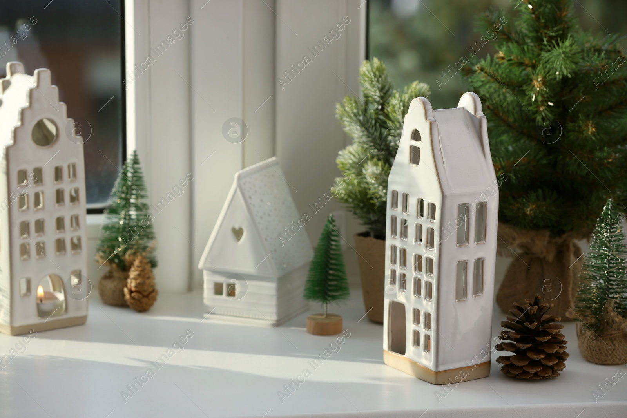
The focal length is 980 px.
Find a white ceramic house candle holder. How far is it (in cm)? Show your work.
Pixel: (441, 245)
Edge pixels: (438, 383), (446, 110)
Size in pixels = √((446 - 438)² + (383 - 110)²) = 273 px
True size ≈ 20.6 cm
Depth = focal length · true size / size in pixels = 980 · 20.6 / 273 = 73.9 cm
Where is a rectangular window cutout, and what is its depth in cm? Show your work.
Pixel: (462, 223)
Edge pixels: (462, 244), (463, 203)
Size in pixels = √((463 - 462)² + (244 - 203)²) = 41 px
True size ≈ 3.1 cm
Depth = focal length · true size / size in pixels = 980 · 3.1 / 41 = 74.1 cm
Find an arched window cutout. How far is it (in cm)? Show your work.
Pixel: (50, 297)
Edge pixels: (49, 317), (52, 274)
Size in pixels = √((52 - 49)² + (317 - 274)²) = 43 px
True size ≈ 3.8 cm
Depth = focal length · true size / size in pixels = 980 · 3.8 / 43 = 86.6 cm
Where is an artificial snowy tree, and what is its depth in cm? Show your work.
Pixel: (372, 167)
Edge pixels: (368, 317), (378, 59)
Size in pixels = √((378 - 368)² + (317 - 59)²) = 258 px
True size ≈ 23.3 cm
Depth = focal length · true size / size in pixels = 980 · 23.3 / 258 = 88.5 cm
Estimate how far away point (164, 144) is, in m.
0.971
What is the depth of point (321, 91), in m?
0.976
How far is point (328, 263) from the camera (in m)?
0.866
